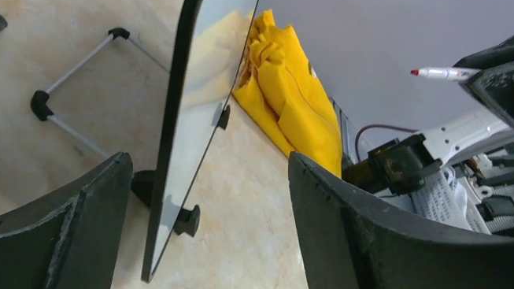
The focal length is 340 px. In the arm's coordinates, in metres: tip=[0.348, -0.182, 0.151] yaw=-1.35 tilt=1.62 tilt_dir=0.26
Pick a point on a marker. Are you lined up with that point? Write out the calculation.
Marker: pixel (440, 74)
Going straight down, the gripper lands at: (166, 188)
Gap right in the image: about 0.149 m
Gap up in the image: about 0.099 m
Image right, in the arm's axes = (cos(yaw), sin(yaw)) = (cos(-1.35), sin(-1.35)) = (0.219, -0.976)
Image up, in the arm's axes = (-sin(yaw), cos(yaw)) = (0.976, 0.219)
Move = gap right * image right + gap up * image up = 0.149 * (0.219, -0.976) + 0.099 * (0.976, 0.219) = (0.129, -0.124) m
Goal = tip + move = (0.348, -0.182) + (0.129, -0.124) = (0.477, -0.306) m
Distance to move = sqrt(0.129^2 + (-0.124)^2) = 0.179 m
Lined up (within 0.02 m)? 0.179 >= 0.02, so no
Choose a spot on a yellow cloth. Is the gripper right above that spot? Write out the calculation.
Yellow cloth: pixel (280, 94)
Going straight down, the gripper lands at: (166, 188)
Gap right in the image: about 0.215 m
Gap up in the image: about 0.268 m
Image right, in the arm's axes = (cos(yaw), sin(yaw)) = (cos(-1.35), sin(-1.35)) = (0.219, -0.976)
Image up, in the arm's axes = (-sin(yaw), cos(yaw)) = (0.976, 0.219)
Move = gap right * image right + gap up * image up = 0.215 * (0.219, -0.976) + 0.268 * (0.976, 0.219) = (0.309, -0.151) m
Goal = tip + move = (0.348, -0.182) + (0.309, -0.151) = (0.657, -0.333) m
Distance to move = sqrt(0.309^2 + (-0.151)^2) = 0.344 m
Lined up (within 0.02 m)? 0.344 >= 0.02, so no
